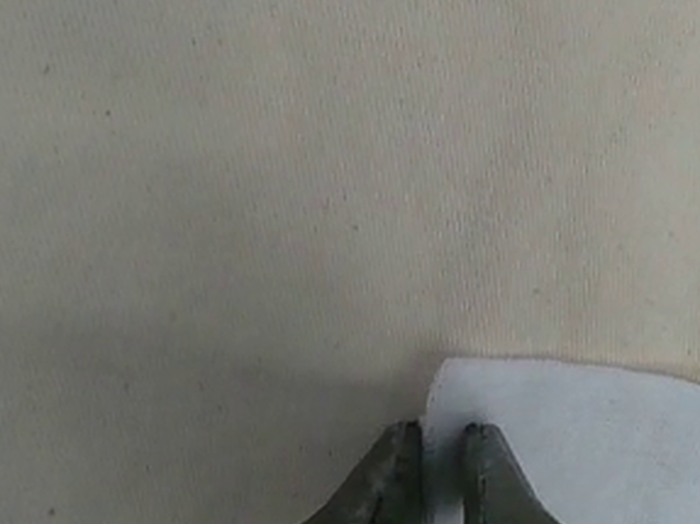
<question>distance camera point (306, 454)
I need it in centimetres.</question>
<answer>15cm</answer>
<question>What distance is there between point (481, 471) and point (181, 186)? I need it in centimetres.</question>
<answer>5cm</answer>
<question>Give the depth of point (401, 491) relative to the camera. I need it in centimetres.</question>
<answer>11cm</answer>
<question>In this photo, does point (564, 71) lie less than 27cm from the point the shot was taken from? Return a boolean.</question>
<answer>True</answer>
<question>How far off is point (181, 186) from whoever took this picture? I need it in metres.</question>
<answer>0.13m</answer>
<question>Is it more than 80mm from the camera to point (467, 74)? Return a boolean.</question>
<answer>True</answer>
